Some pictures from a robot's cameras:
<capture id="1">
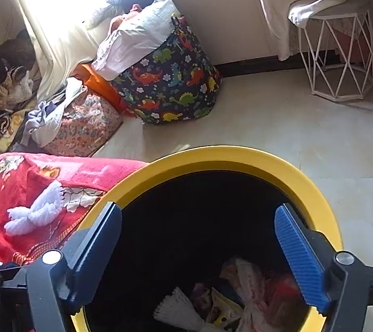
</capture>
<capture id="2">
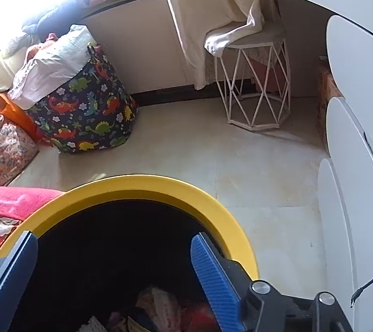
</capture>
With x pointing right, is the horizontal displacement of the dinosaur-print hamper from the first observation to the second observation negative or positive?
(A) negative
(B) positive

A

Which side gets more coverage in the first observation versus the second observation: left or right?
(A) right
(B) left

B

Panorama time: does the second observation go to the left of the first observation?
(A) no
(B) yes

A

